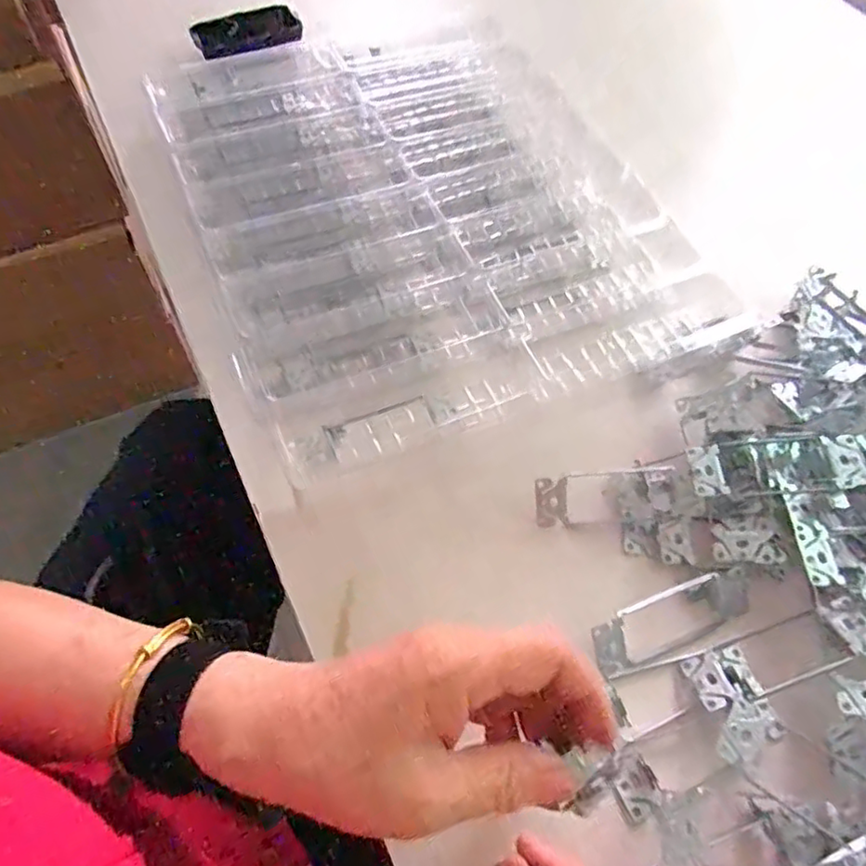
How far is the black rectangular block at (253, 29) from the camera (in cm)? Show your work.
Edge pixels: (194, 43), (300, 20)
Real size: about 12.1 cm
Size in the image = sqrt((300 - 194)^2 + (43 - 20)^2) = 108 px
Focal length: about 620 px
Depth = focal length * real size / size in the image = 620 * 12.1 / 108 = 69.5 cm
